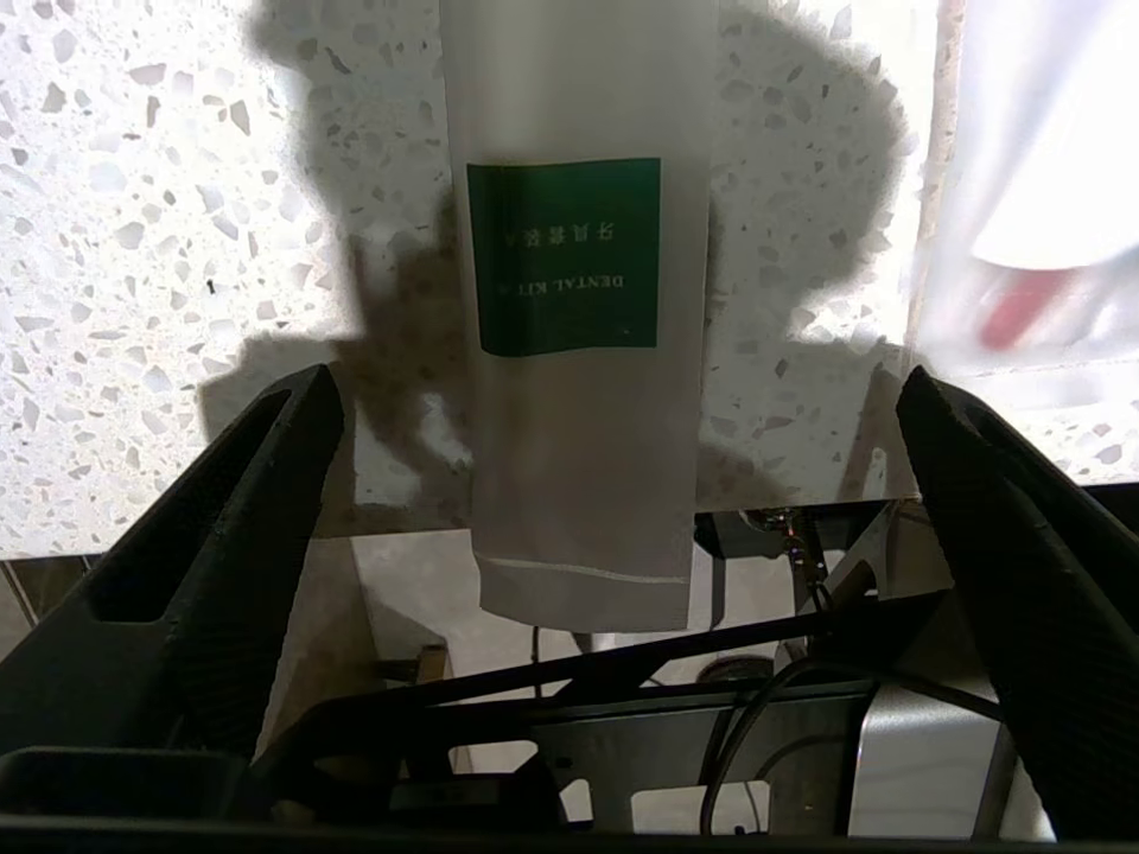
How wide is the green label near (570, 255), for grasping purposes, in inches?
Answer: 1.1
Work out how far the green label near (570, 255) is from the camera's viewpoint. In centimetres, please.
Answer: 11.3
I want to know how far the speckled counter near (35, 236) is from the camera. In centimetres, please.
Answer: 12.2
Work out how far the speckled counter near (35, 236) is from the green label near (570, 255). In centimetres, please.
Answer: 8.5
